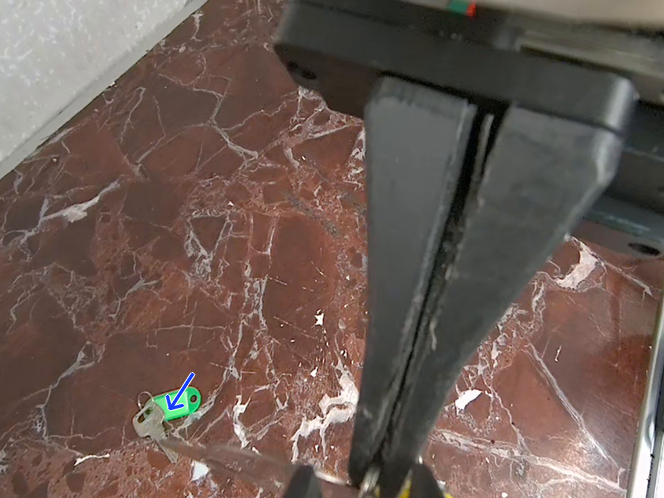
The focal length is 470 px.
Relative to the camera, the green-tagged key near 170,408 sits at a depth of 41.5cm.
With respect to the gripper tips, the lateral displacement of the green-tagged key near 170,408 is 16.9cm to the left.
